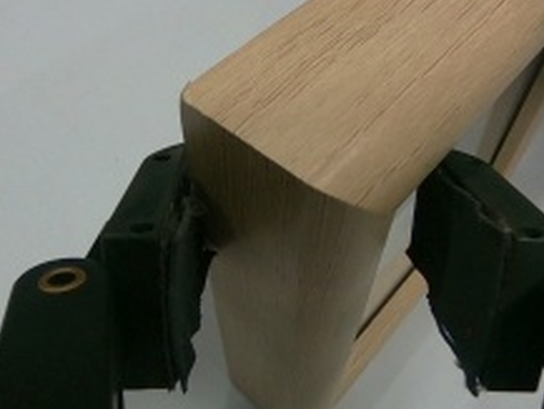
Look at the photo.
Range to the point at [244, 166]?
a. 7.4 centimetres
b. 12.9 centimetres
a
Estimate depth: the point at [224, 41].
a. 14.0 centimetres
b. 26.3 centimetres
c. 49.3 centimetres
b
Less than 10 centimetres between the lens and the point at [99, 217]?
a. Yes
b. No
b
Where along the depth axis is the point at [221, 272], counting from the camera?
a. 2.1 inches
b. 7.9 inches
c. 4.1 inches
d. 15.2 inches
c
